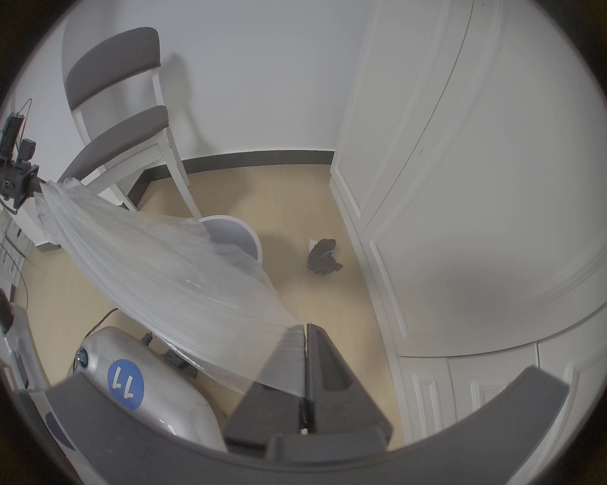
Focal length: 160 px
* **the spot at <247, 231> vs the spot at <440, 271> depth delta:** 94 mm
* **measured distance the spot at <389, 129> to the spot at <365, 347>:** 629 mm
* **distance to the spot at <354, 241> minus distance to the spot at <399, 380>:** 273 mm
* **more remote of the spot at <365, 347> and the spot at <399, 195>:** the spot at <365, 347>
* **estimated depth of the spot at <389, 129>:** 326 mm
* **range the spot at <399, 380> to the spot at <399, 195>:** 527 mm
